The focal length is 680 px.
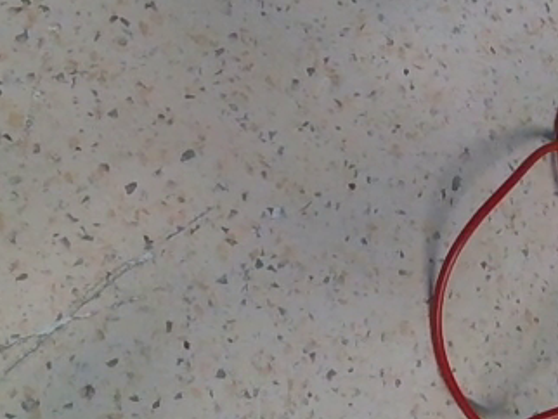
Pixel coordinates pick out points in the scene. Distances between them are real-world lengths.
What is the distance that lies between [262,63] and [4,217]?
0.282 feet

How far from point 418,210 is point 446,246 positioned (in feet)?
0.053

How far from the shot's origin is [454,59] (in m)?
0.235

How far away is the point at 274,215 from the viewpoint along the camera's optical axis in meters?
0.200

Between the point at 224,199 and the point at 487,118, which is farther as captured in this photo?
the point at 487,118

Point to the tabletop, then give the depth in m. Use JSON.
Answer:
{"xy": [64, 11], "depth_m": 0.178}

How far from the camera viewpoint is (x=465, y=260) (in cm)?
22.9

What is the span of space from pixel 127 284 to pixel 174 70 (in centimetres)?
6.1

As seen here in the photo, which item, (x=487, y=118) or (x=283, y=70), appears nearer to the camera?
(x=283, y=70)

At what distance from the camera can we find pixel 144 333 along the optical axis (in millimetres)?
181

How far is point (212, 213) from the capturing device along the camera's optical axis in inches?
7.55

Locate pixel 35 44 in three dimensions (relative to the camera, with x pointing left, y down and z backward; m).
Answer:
(0.064, -0.044, -0.174)

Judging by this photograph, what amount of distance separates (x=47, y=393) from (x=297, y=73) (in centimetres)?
11.5

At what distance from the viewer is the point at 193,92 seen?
19.2 cm

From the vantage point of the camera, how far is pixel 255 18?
20.2 centimetres

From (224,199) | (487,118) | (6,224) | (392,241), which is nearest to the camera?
(6,224)

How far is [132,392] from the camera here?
0.179 metres

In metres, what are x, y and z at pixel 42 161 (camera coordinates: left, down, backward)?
(0.061, -0.012, -0.173)
